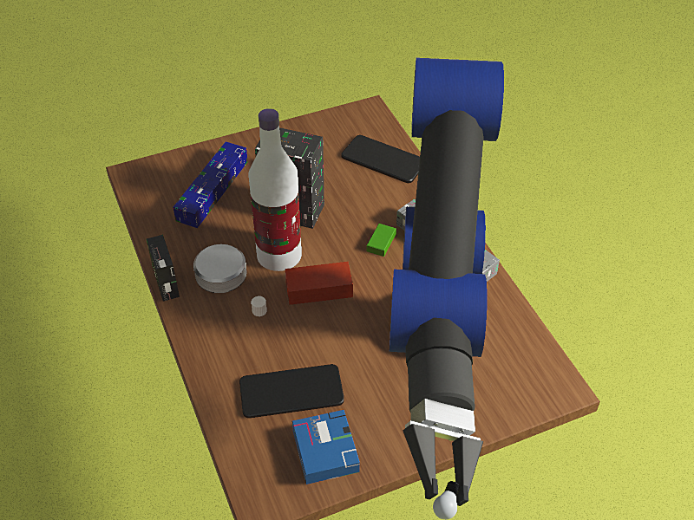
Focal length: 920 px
Q1. What's the camera's distance to the point at <428, 211>?
A1. around 112cm

Q2. Let me know the depth of the bottle seen at <274, 198>.
A2. around 141cm

Q3. Determine whether the phone seen at <383, 159> or the box seen at <162, 268> is closer to the camera.
A3. the box

Q4. What's the spatial distance between the box seen at <162, 268> and the point at <435, 200>?
A4. around 52cm

Q5. Need depth of the point at <266, 253> from the camera.
A5. around 151cm

Q6. For the point at <376, 152> and the point at <411, 387>, which is farther from the camera?
A6. the point at <376, 152>

Q7. From where this photo was taken, how far away is the point at <435, 200>?
A7. around 112cm

Q8. How far are the point at <376, 152> and the phone seen at <383, 159> from each other?
A8. around 2cm

